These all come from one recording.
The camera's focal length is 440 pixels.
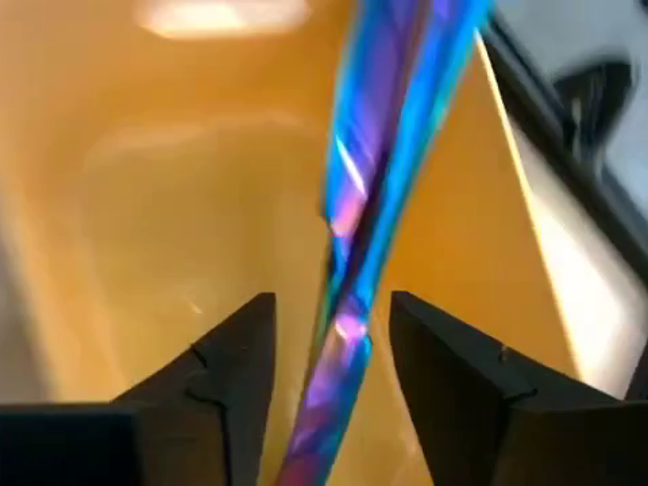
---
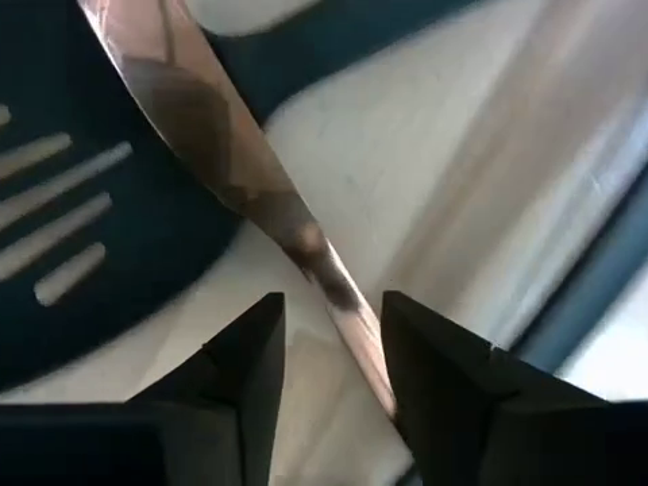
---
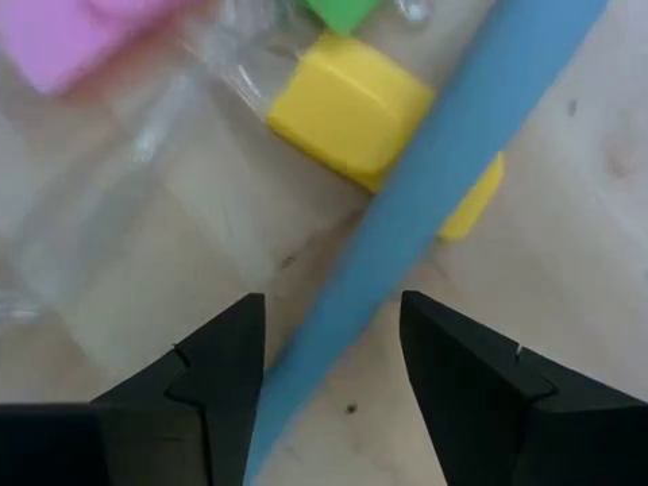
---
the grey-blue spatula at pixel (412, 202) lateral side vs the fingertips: Right.
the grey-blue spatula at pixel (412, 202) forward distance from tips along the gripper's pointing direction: 0.8 centimetres.
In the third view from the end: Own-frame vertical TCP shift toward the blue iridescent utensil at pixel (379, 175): Up.
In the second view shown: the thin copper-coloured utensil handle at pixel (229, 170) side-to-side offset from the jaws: 2.8 centimetres to the left.
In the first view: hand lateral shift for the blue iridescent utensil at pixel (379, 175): 0.7 centimetres to the right.
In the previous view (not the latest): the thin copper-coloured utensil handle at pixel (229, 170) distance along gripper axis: 1.3 centimetres.
